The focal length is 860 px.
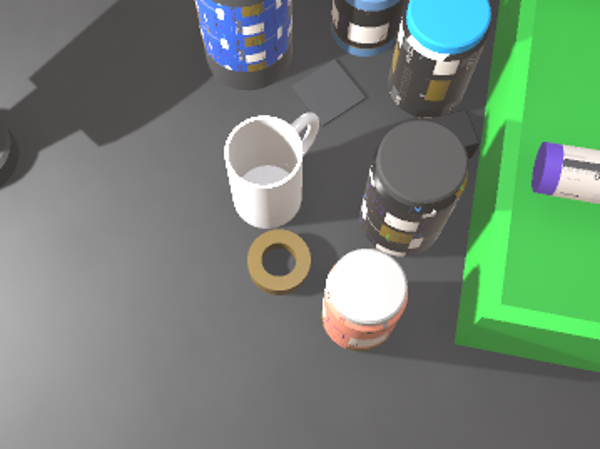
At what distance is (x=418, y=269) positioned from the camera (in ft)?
2.650

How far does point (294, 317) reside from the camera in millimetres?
793

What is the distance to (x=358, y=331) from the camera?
0.691 metres

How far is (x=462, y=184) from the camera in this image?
0.682 metres

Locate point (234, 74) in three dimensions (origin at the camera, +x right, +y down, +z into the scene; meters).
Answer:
(-0.063, -0.146, 0.832)

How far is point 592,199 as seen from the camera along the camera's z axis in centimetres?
79.8

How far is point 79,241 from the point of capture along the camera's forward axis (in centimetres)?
81.3

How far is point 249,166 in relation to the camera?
2.693 feet

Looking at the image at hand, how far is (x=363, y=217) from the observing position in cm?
79.0

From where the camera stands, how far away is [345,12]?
81.2cm
